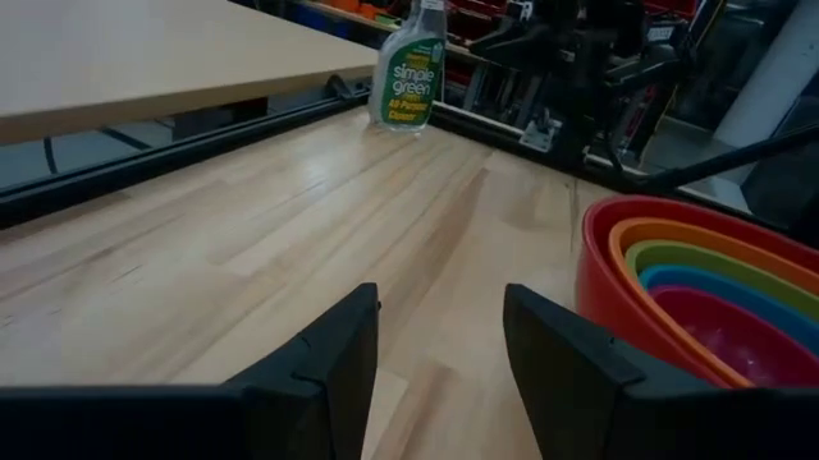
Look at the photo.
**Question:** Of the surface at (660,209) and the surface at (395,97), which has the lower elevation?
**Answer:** surface at (395,97)

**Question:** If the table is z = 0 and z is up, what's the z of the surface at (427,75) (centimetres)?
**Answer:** 9.1

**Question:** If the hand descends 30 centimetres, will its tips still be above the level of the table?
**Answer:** nope

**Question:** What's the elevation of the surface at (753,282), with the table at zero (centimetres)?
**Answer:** 7.7

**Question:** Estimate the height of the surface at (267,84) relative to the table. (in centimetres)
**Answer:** 2.9

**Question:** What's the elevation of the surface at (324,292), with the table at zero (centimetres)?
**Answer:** 0.0

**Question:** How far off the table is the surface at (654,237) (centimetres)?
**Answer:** 8.7

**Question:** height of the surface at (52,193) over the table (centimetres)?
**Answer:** 1.6

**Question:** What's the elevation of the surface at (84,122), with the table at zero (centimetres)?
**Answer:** 2.2

